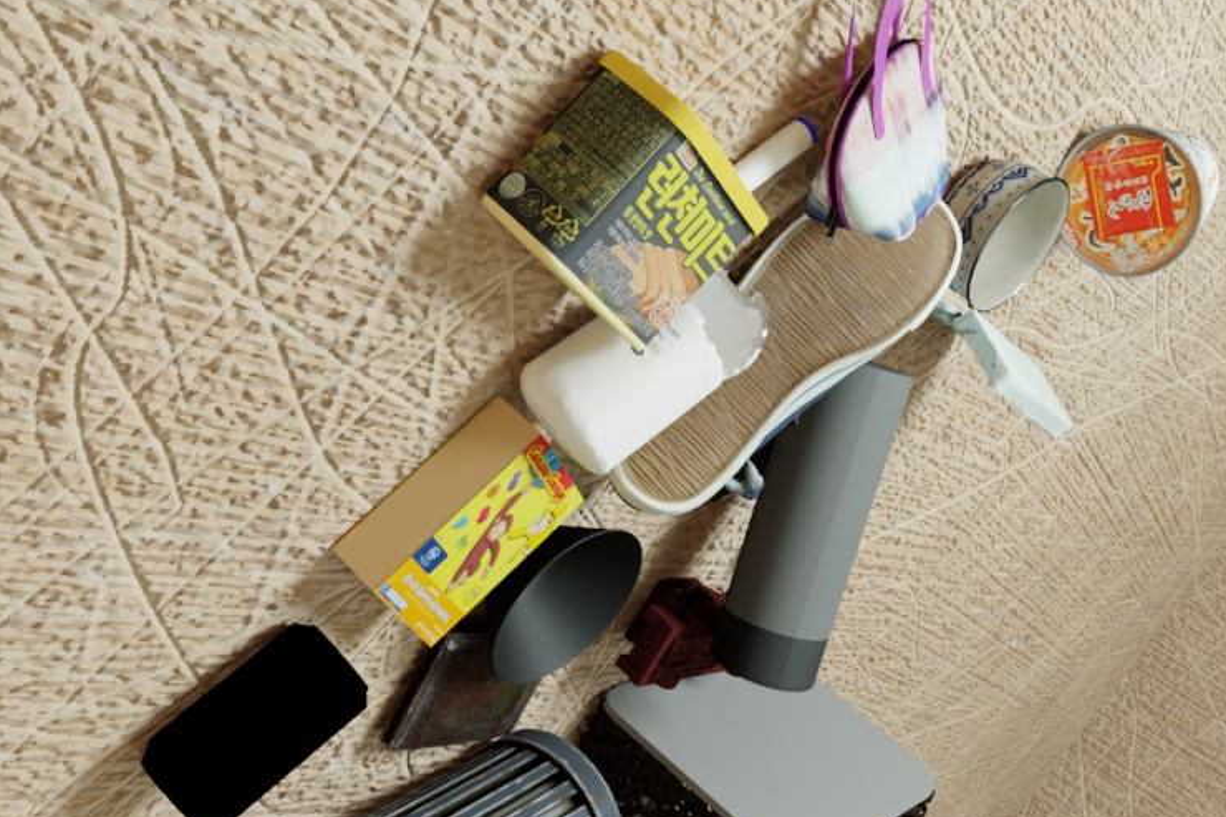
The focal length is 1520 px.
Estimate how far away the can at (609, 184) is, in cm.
79.2
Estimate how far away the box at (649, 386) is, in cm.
88.8
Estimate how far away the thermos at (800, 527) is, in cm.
110.8
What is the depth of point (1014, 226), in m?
1.109
